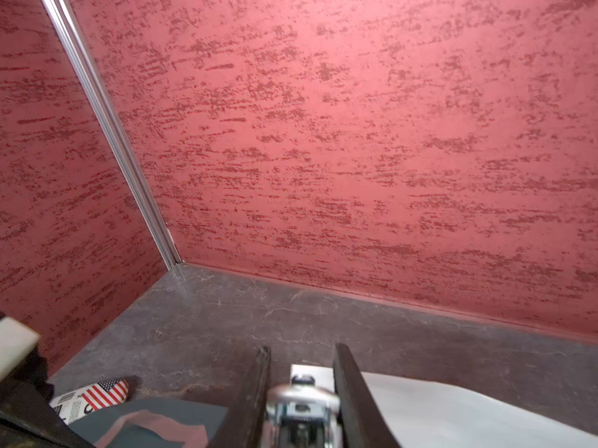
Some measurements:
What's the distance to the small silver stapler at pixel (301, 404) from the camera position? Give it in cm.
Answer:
I'd say 6.9 cm.
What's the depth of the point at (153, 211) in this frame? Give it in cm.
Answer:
It's about 73.5 cm away.
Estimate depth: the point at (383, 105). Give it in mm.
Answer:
About 385 mm from the camera.
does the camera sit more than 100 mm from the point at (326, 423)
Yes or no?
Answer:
No.
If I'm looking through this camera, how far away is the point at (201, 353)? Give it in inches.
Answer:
20.4 in or so.
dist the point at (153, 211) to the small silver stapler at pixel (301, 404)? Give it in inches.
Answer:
I get 31.3 in.
